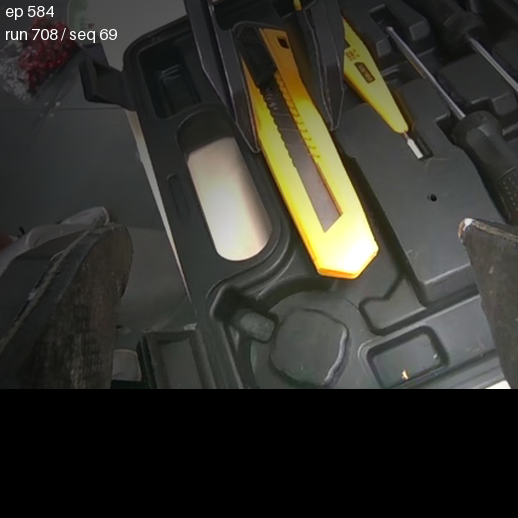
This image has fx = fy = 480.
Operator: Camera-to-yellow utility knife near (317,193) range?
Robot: From the viewpoint of this photo, the yellow utility knife near (317,193) is 189mm away.
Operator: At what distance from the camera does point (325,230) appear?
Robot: From where the picture was taken, point (325,230) is about 182mm away.
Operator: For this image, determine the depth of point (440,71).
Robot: The range from the camera to point (440,71) is 216mm.
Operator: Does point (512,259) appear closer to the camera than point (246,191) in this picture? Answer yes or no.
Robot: yes
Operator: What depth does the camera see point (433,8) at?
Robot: The camera sees point (433,8) at a depth of 234mm.
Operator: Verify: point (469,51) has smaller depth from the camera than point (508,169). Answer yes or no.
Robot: no
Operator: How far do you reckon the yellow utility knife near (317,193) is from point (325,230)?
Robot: A straight line from the yellow utility knife near (317,193) to point (325,230) would be 16mm long.
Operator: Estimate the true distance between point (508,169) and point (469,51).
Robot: distance from point (508,169) to point (469,51) is roughly 70mm
